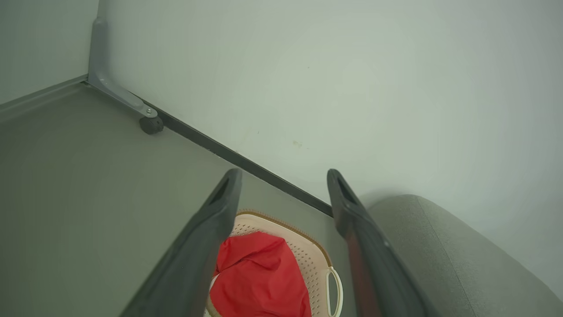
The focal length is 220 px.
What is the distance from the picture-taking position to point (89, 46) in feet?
1.727

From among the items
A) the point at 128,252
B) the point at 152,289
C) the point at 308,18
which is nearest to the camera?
the point at 152,289

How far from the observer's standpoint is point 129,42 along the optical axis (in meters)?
0.564

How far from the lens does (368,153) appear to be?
70.4cm

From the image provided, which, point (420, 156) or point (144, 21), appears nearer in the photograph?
point (144, 21)

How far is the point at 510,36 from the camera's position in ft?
1.535

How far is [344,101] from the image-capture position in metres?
0.608

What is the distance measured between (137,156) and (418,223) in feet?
2.709

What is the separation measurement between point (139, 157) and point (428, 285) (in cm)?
81.9

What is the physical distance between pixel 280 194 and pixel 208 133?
34.2cm

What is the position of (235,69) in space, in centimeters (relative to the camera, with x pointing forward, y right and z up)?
(58.6, -13.2, 27.4)

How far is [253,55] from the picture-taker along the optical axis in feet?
1.837

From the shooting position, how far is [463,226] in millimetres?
664

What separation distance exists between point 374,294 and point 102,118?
782 millimetres

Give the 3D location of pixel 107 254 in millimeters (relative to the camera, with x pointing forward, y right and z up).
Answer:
(415, -354, -174)

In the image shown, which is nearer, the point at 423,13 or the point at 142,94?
the point at 423,13

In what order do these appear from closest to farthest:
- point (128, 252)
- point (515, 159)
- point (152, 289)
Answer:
point (152, 289)
point (128, 252)
point (515, 159)

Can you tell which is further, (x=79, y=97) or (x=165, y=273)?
(x=79, y=97)

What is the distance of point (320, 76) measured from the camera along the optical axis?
0.575m

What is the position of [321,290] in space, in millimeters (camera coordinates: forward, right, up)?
(512, 93, -295)

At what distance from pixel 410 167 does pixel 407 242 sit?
252 mm

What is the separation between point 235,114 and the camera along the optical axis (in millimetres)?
666

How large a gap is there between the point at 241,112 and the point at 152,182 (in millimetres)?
320
